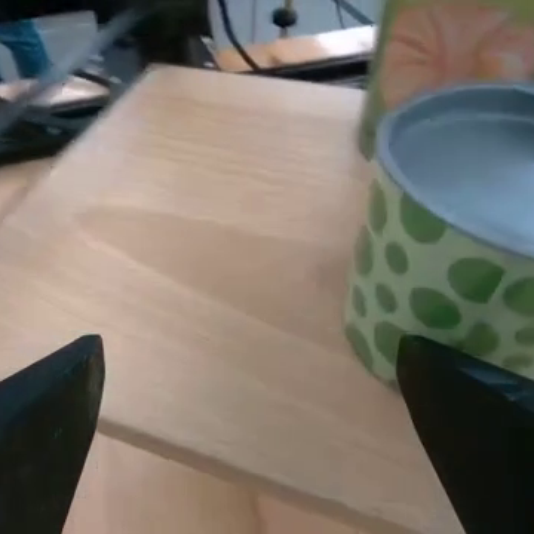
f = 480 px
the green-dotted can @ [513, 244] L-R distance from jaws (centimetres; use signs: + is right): 4.2
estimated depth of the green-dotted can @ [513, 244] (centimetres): 8.3
